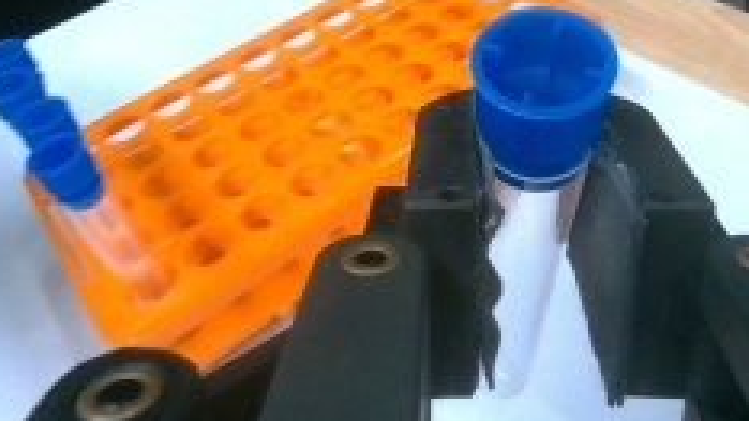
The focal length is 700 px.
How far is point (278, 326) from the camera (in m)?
0.274
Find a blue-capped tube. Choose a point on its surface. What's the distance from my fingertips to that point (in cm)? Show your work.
Where the fingertips would meet: pixel (513, 155), depth ≈ 11.2 cm
Blue-capped tube: pixel (98, 220), depth ≈ 21.3 cm
Forward = object depth - fingertip depth = 21.3 - 11.2 = 10.1 cm
Right of the fingertips ≈ -11.9 cm
Down from the fingertips ≈ 2.6 cm
Distance = √(forward² + right² + down²) = √(10.1² + (-11.9)² + 2.6²) = 15.8 cm
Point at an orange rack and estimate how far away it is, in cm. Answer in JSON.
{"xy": [249, 155], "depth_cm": 28.5}
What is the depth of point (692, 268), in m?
0.074
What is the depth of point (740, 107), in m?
0.342
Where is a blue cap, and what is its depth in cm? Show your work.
Position in the image: (541, 59)
Edge pixels: (543, 8), (543, 188)
Size in the image = 188 - 8 = 180 px
Real size ≈ 1.9 cm
Depth = focal length × real size / size in the image = 700 × 1.9 / 180 = 7.4 cm
